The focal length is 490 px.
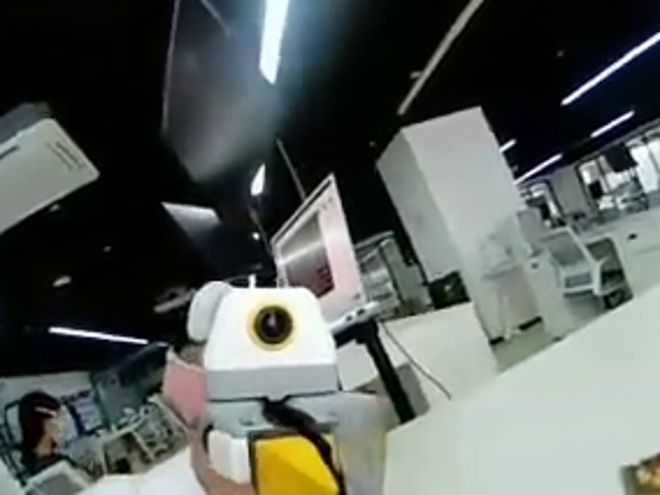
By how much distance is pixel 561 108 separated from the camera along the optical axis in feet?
16.404

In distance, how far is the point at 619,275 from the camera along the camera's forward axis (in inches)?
114.60

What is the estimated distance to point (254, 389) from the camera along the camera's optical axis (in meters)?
0.268

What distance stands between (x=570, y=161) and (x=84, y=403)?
601.7 cm

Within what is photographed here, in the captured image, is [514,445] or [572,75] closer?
[514,445]

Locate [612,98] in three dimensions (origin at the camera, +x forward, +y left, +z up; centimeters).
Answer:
(473.3, -309.4, 185.0)

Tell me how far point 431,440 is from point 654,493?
0.348 metres

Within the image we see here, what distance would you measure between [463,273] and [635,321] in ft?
12.445

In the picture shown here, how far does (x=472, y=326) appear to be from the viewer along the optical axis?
209.9 centimetres

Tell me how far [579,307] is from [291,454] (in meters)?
3.535

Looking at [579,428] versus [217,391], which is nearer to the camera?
[217,391]

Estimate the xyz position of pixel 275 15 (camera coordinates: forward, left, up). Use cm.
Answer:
(244.3, 31.2, 127.6)

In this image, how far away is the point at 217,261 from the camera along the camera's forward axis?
159.4cm

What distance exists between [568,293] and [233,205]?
2935 millimetres

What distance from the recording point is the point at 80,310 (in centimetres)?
508.5

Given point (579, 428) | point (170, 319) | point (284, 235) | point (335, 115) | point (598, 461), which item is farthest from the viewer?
point (170, 319)

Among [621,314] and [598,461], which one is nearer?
[598,461]

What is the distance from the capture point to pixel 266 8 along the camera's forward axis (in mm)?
2380

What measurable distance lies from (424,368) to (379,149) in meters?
3.594

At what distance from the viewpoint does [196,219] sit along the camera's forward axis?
1596 millimetres

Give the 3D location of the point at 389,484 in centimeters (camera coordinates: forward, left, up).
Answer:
(47.2, -6.1, -25.0)

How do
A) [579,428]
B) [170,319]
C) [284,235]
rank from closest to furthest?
[579,428] → [284,235] → [170,319]

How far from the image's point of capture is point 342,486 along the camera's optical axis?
15.4cm
